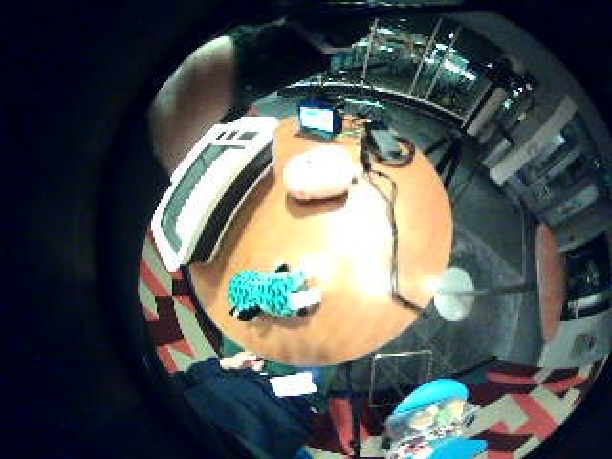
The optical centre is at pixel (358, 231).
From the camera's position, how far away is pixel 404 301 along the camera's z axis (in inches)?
10.49
